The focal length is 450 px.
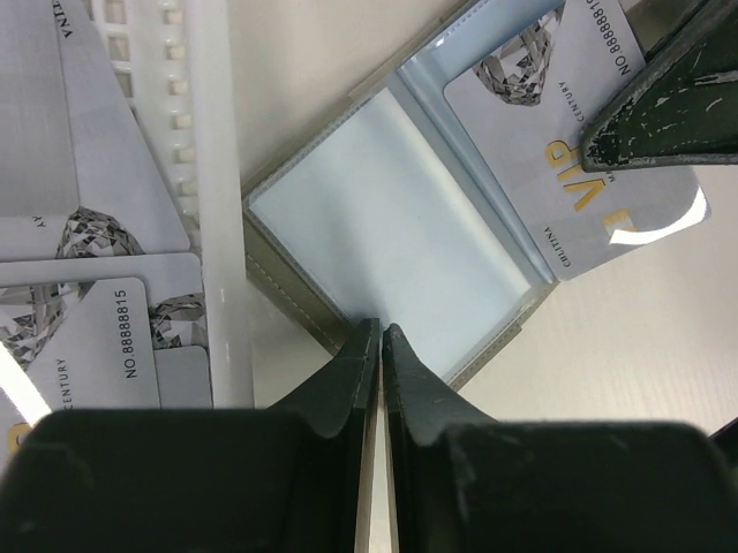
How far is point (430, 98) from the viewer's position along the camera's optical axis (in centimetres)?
14.9

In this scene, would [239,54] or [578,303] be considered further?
[578,303]

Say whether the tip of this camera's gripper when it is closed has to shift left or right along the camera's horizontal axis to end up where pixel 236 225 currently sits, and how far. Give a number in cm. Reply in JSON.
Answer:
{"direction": "left", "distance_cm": 3.2}

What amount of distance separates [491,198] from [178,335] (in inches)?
4.40

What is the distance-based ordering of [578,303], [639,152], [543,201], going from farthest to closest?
[578,303], [543,201], [639,152]

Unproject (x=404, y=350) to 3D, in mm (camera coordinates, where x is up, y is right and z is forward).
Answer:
(-19, 7, 115)

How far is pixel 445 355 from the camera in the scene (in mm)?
162

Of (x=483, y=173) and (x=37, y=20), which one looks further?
(x=483, y=173)

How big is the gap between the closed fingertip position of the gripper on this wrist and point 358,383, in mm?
56

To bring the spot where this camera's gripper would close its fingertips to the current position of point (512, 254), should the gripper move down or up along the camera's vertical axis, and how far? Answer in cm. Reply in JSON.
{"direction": "up", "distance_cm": 2.8}

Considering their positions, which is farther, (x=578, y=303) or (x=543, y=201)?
(x=578, y=303)

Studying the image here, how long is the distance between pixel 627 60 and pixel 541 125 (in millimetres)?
29

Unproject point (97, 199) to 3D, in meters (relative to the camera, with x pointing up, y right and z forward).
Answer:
(0.021, -0.076, 0.122)

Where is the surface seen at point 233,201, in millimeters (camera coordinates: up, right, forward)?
(17, -31, 99)

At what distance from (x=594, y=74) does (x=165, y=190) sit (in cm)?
13.3

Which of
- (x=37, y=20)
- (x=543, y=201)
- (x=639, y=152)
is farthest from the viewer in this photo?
(x=543, y=201)

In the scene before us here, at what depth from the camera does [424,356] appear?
160 mm

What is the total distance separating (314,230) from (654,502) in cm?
12.4

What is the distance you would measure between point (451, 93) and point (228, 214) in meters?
0.09

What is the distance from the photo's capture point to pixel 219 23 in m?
0.09

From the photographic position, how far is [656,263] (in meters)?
0.19

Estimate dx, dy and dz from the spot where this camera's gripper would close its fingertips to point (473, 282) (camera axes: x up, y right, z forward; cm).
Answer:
(1.7, 3.4, 1.3)

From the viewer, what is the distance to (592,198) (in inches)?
6.08

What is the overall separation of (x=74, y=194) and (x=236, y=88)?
0.180 ft

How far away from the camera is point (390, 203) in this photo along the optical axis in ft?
0.49

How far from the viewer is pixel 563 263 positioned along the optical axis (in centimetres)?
16.5

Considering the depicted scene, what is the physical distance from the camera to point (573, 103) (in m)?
0.14
